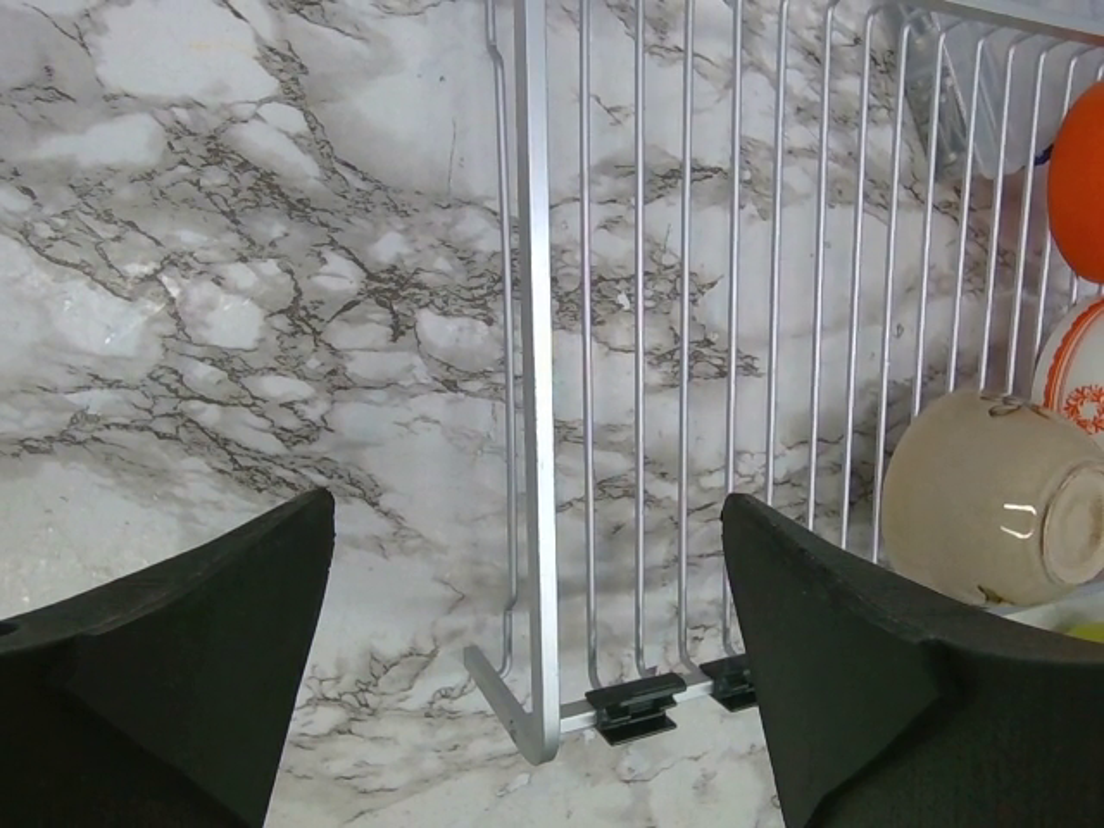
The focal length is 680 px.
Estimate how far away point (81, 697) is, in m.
0.070
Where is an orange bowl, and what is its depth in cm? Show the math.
Position in the image: (1075, 180)
Endpoints: (1075, 102), (1075, 271)
Size in pixels = 271 - 102 = 169 px
Physical size ≈ 8.8 cm
Depth = focal length * physical size / size in pixels = 680 * 8.8 / 169 = 35.4 cm
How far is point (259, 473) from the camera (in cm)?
27.4
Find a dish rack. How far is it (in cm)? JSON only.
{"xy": [761, 357], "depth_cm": 36.3}
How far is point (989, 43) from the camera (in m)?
0.340
